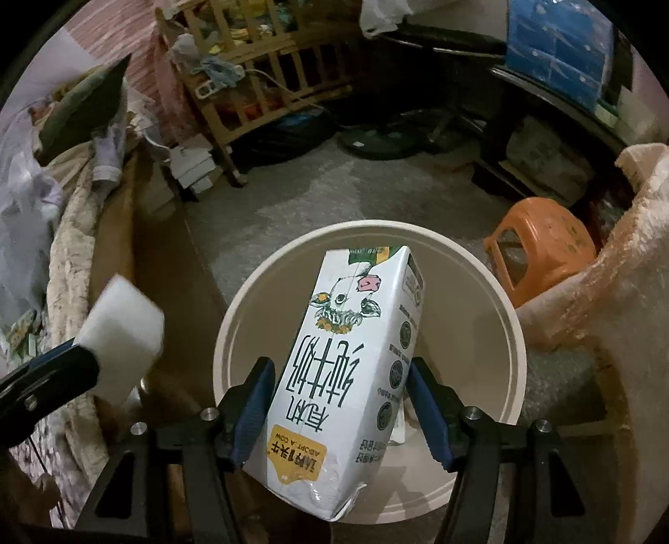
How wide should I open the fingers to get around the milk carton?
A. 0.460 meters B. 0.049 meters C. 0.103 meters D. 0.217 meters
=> B
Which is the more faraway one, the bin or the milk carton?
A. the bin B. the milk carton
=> A
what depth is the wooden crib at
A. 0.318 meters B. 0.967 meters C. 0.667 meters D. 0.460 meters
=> C
